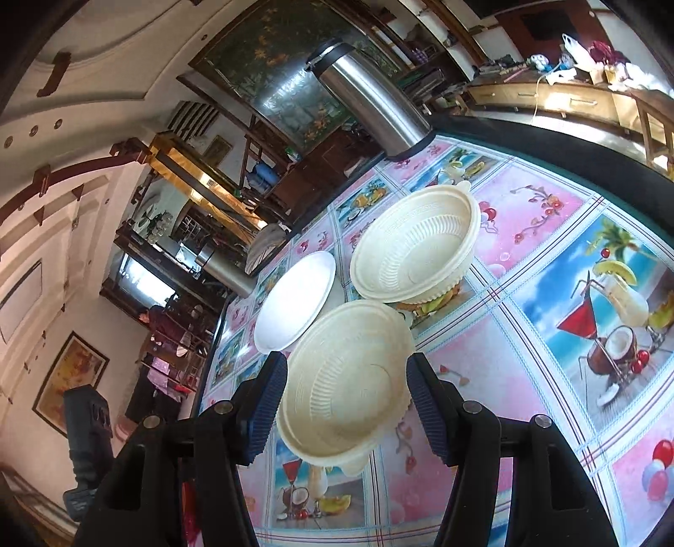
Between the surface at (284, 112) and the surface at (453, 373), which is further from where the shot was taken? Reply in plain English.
Between the surface at (284, 112) and the surface at (453, 373), the one that lies farther from the camera is the surface at (284, 112).
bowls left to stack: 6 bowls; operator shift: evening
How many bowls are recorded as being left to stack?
6 bowls
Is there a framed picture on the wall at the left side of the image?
Yes, there is.
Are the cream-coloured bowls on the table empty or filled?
Empty
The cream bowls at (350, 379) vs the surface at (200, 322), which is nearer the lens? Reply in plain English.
The cream bowls at (350, 379) and the surface at (200, 322) differ in depth, and the closer of them is the cream bowls at (350, 379).
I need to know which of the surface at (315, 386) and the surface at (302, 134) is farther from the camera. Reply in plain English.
Comparing how far the surface at (315, 386) and the surface at (302, 134) are from the camera, the farther is the surface at (302, 134).
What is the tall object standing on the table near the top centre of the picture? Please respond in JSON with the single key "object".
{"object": "silver cylindrical flask with a black top"}
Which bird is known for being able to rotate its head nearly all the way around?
The owl is known for being able to rotate its head up to about 270 degrees.
